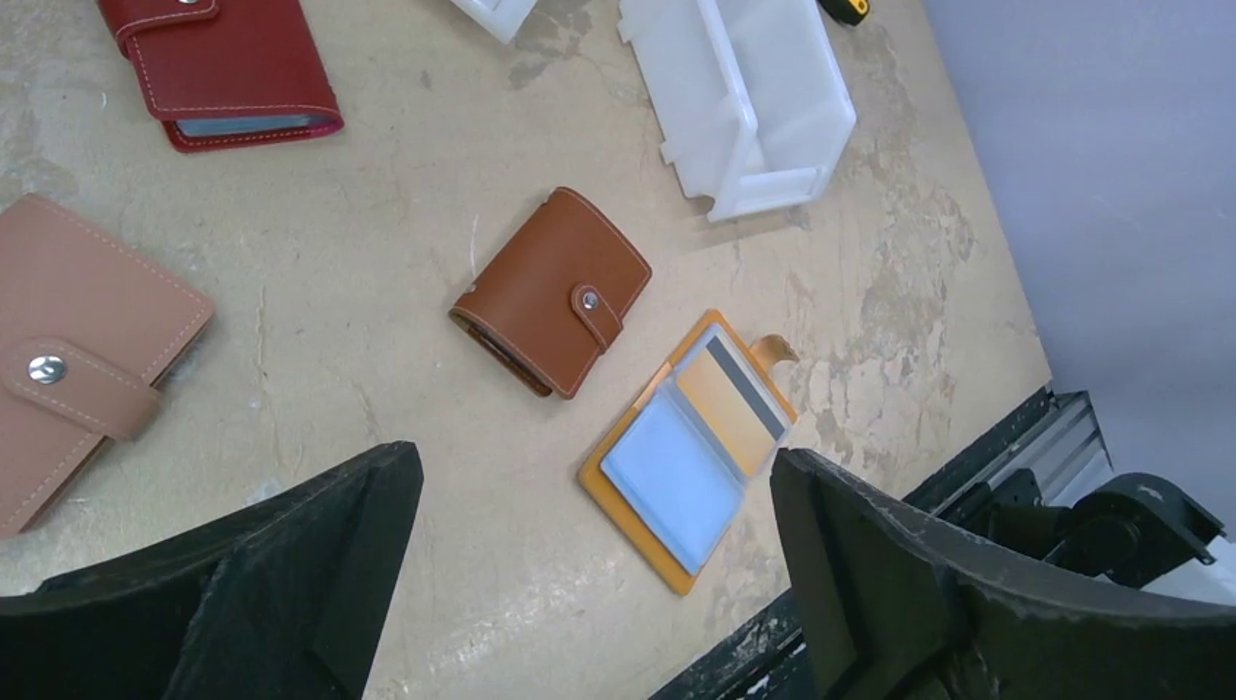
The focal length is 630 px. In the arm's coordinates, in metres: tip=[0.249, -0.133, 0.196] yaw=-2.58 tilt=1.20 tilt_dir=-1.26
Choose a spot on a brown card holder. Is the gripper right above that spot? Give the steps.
Brown card holder: pixel (542, 306)
Spot straight below the gripper: (403, 497)
Error right in the image ≈ 0.058 m
Error up in the image ≈ 0.101 m
Image right, in the arm's axes = (cos(yaw), sin(yaw)) = (cos(-2.58), sin(-2.58)) = (-0.846, -0.533)
Image up, in the arm's axes = (-sin(yaw), cos(yaw)) = (0.533, -0.846)
Move = error right × image right + error up × image up = 0.058 × (-0.846, -0.533) + 0.101 × (0.533, -0.846) = (0.005, -0.116) m
Target = tip + move = (0.249, -0.133) + (0.005, -0.116) = (0.254, -0.249) m
Distance to move = √(0.005² + (-0.116)²) = 0.116 m
Lined up (within 0.02 m)? 0.116 ≥ 0.02, so no
